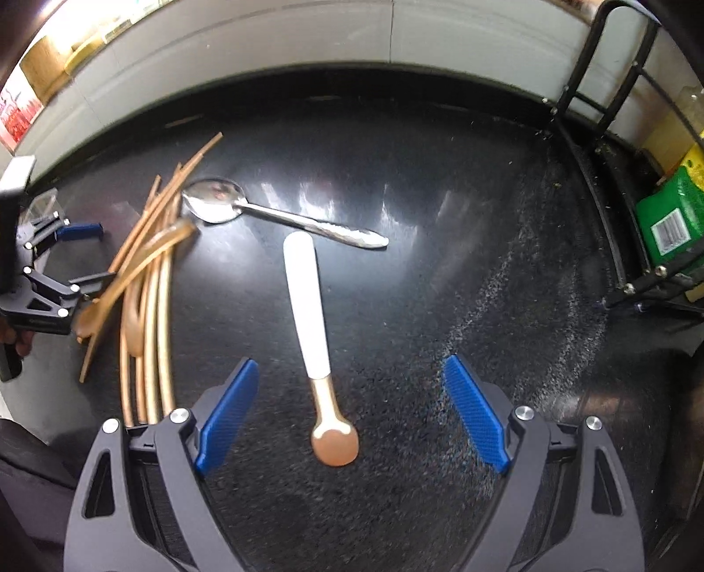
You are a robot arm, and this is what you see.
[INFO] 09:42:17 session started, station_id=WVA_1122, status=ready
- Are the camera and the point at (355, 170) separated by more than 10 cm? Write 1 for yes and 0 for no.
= 1
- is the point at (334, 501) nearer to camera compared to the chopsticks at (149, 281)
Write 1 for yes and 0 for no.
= 1
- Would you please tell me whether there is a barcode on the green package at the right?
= Yes, the green package has a barcode on it.
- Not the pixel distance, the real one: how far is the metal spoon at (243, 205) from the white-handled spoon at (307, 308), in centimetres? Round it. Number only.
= 10
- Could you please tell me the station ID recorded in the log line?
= WVA_1122
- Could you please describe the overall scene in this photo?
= A gripper with blue pads is over a glossy black counter, with a white-handled spoon lying between its jaws. A silver spoon and a pile of wooden chopsticks and utensils lie nearby, with another gripper at the left. A black metal rack holding packages stands on the right.
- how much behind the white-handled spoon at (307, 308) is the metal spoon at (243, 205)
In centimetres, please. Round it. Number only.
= 3
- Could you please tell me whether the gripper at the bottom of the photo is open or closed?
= It is open.
